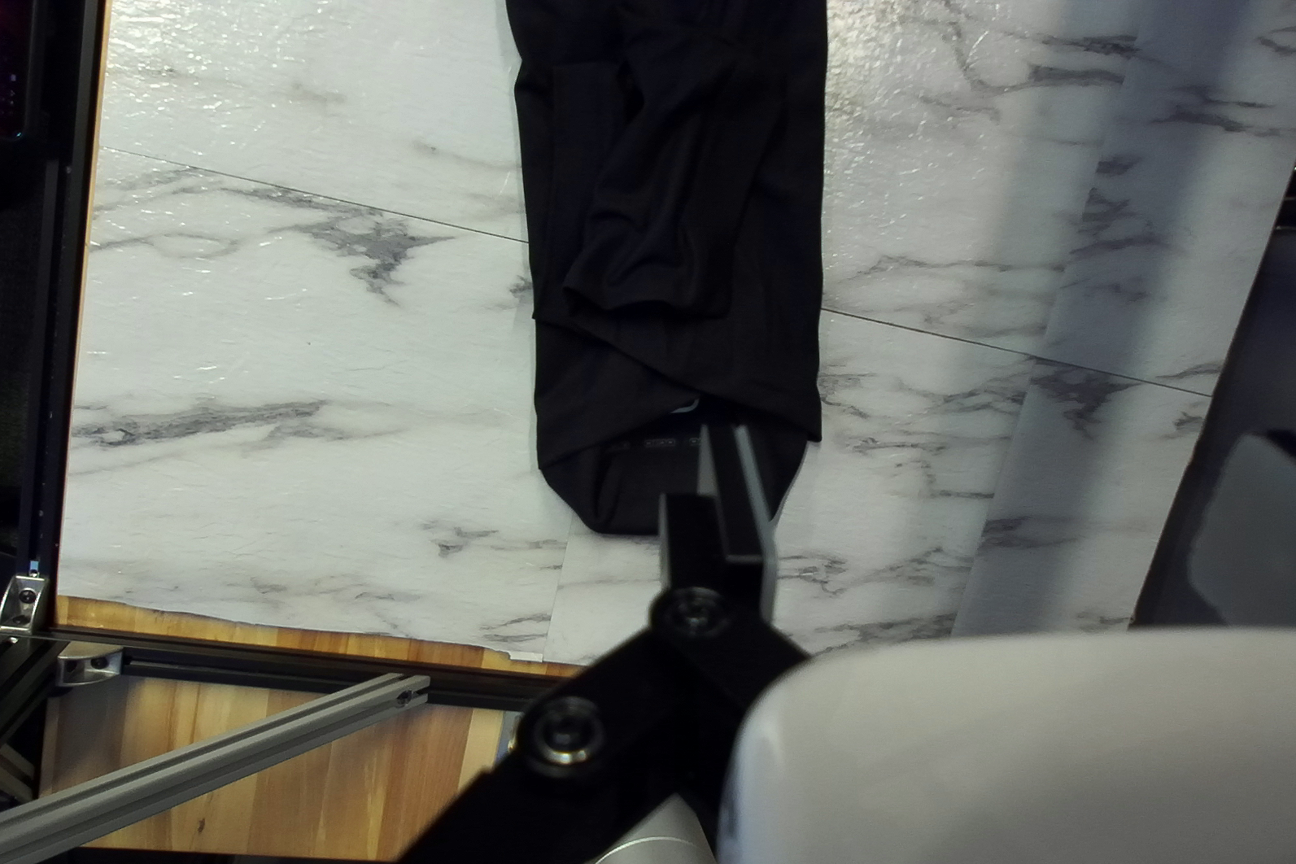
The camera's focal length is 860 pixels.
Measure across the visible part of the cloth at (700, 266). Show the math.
Real size ≈ 18.6 cm
Edges: (531, 266), (820, 266)
Size in pixels = 820 − 531 = 289 px
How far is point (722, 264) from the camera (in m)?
0.524
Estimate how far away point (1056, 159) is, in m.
0.581
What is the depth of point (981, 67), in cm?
55.7
